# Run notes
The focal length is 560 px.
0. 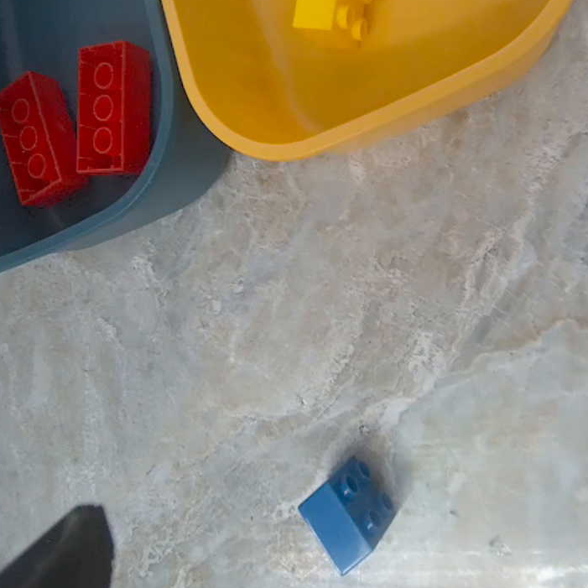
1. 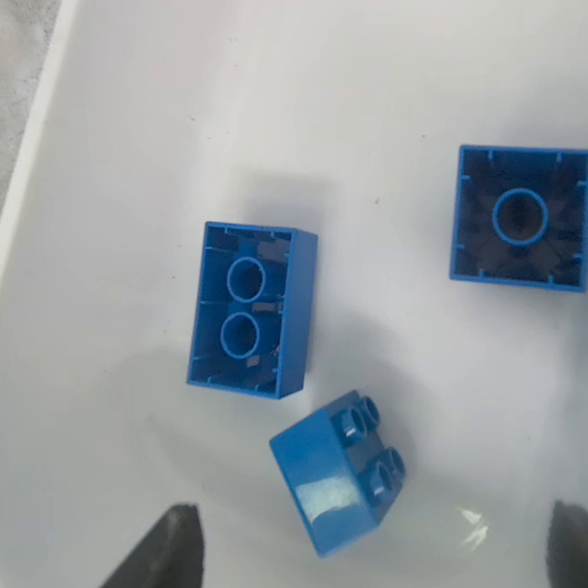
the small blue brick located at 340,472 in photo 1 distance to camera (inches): 6
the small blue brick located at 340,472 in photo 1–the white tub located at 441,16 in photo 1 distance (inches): 5
